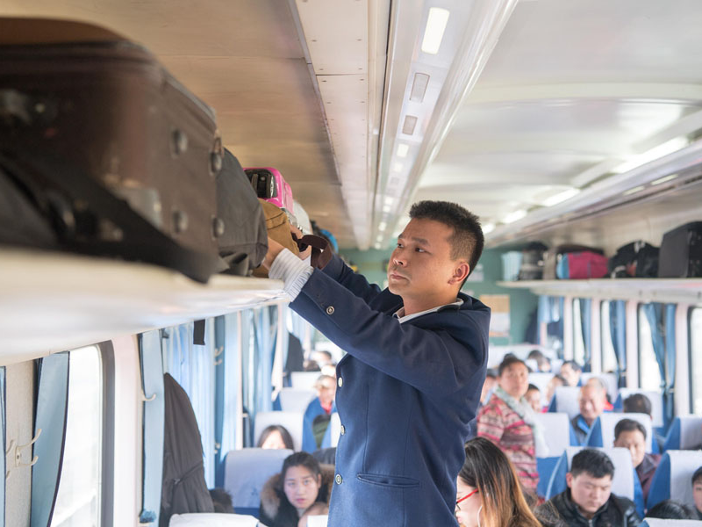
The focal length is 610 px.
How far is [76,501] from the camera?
3.44m

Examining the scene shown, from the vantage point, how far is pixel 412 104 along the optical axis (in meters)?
2.48

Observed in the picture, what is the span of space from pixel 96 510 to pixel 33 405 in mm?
1008

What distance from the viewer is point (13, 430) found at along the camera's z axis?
241 centimetres

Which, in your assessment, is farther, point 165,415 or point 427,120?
point 165,415

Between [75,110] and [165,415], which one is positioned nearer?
[75,110]

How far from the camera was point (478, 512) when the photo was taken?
10.5 feet

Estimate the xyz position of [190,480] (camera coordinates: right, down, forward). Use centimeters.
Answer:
(-108, 146, 415)

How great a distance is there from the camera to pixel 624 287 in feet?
22.6

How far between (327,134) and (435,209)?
1126 millimetres

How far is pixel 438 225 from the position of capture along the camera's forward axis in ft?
7.39

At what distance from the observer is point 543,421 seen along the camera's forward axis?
19.7 ft

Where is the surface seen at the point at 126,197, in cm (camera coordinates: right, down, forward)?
(-25, -7, 68)

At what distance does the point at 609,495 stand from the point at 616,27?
11.5ft

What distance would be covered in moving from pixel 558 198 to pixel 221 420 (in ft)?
14.9

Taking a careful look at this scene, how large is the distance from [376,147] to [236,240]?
223 centimetres

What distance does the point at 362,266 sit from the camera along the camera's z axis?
15.6m

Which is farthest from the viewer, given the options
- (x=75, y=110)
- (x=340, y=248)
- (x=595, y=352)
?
(x=340, y=248)

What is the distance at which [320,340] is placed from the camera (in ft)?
54.4

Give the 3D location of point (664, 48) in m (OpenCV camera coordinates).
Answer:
(1.47, -1.01, 2.85)

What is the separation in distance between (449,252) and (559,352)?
1274 centimetres

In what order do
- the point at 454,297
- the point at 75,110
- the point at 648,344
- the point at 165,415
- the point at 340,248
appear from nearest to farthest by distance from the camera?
the point at 75,110
the point at 454,297
the point at 165,415
the point at 648,344
the point at 340,248

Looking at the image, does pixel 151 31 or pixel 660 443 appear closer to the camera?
pixel 151 31
